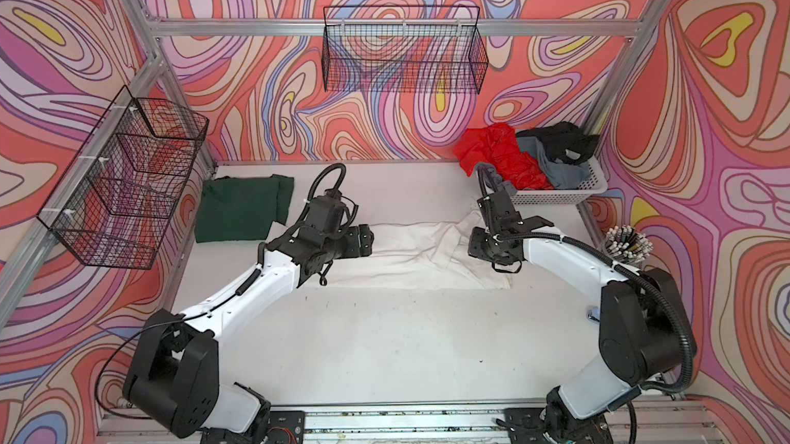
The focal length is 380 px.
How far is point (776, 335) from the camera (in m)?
0.63
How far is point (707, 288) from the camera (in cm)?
75.6
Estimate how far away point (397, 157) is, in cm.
128.8
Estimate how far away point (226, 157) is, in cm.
127.0
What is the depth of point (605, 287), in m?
0.50
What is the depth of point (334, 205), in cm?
67.1
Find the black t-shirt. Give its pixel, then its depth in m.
(567, 143), 1.136 m
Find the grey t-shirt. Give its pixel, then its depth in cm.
(560, 175), 107.6 cm
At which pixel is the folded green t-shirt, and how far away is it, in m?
(224, 213), 1.087 m
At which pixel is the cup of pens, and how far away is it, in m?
(626, 244), 0.817 m
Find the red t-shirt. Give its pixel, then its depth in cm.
(497, 146), 118.0 cm
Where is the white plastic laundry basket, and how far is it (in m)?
(540, 181), 1.094 m
